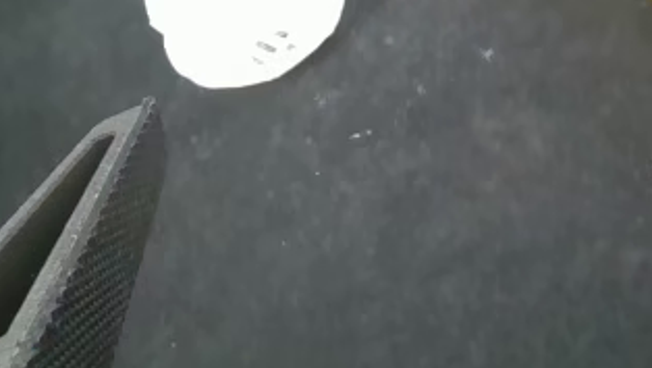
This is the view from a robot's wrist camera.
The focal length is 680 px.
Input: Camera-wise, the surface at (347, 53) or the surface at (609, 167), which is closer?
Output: surface at (609, 167)
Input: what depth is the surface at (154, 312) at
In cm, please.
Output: 30.8
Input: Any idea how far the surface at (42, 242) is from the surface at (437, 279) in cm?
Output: 20.4
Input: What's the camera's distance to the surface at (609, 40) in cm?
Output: 30.8
